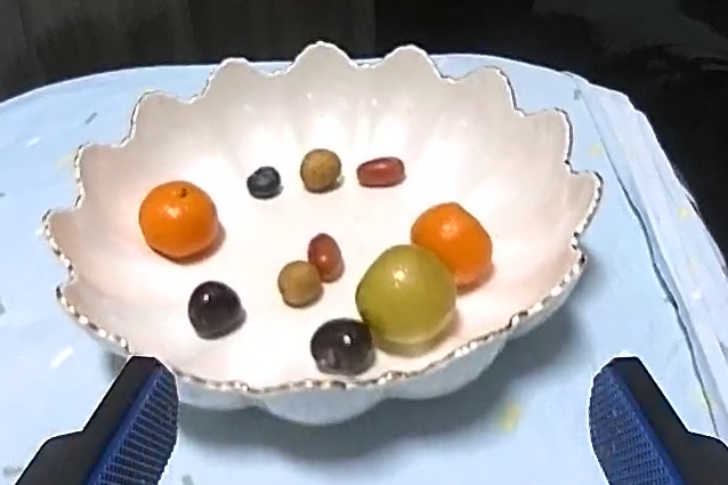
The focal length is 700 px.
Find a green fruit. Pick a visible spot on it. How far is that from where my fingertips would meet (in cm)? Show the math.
Where the fingertips would meet: at (389, 365), depth ≈ 12.9 cm
Green fruit: at (407, 291), depth ≈ 31.7 cm
Forward = object depth - fingertip depth = 31.7 - 12.9 = 18.8 cm
Right of the fingertips ≈ 1.0 cm
Down from the fingertips ≈ 1.8 cm
Distance = sqrt(forward^2 + right^2 + down^2) = sqrt(18.8^2 + 1.0^2 + 1.8^2) = 18.9 cm
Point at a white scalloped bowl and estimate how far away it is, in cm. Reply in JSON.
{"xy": [464, 142], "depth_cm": 43.5}
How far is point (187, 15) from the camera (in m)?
0.740
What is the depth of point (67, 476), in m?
0.081
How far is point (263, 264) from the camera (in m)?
0.393
